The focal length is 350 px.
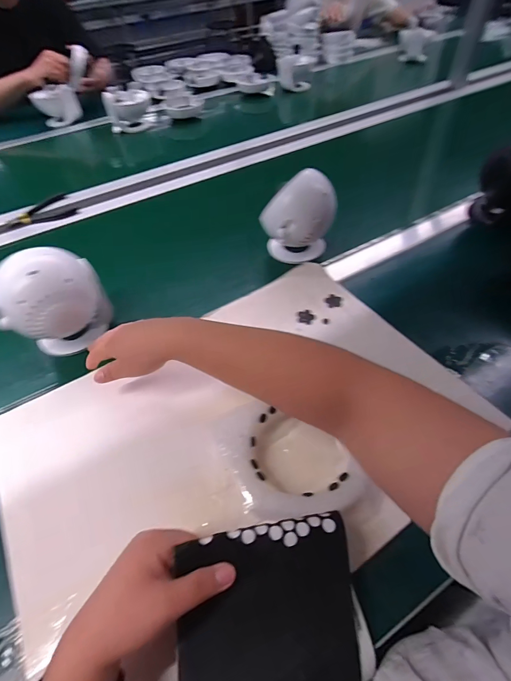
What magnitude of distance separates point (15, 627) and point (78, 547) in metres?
0.067

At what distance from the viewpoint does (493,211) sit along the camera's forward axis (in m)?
0.633

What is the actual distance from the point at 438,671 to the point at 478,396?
26.8 cm

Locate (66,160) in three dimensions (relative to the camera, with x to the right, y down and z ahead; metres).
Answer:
(-0.638, -0.607, 1.164)

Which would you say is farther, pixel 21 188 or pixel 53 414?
pixel 21 188

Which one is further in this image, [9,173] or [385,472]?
[9,173]

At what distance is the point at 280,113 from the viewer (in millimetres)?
1238

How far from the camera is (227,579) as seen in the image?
25.6 centimetres

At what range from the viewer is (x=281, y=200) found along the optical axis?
0.513 meters

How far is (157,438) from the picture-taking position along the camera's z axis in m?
0.392

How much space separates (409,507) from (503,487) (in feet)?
0.260

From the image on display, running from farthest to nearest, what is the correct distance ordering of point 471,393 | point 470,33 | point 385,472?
point 470,33 → point 471,393 → point 385,472

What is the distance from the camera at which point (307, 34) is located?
4.264ft

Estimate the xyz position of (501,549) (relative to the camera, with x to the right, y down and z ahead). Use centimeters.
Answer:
(12.7, 10.8, 17.9)

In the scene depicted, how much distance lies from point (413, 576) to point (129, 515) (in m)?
0.264

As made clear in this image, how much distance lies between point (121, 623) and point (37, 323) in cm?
32.3

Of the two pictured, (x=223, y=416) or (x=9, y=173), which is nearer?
(x=223, y=416)

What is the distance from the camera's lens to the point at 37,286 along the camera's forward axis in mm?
401

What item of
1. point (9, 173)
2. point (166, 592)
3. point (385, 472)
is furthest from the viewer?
point (9, 173)

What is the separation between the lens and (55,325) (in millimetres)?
422

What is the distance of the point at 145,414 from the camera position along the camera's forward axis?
412mm

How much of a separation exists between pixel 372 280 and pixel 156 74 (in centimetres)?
128.0

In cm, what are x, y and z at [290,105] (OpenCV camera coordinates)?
(12.5, -84.3, 123.7)
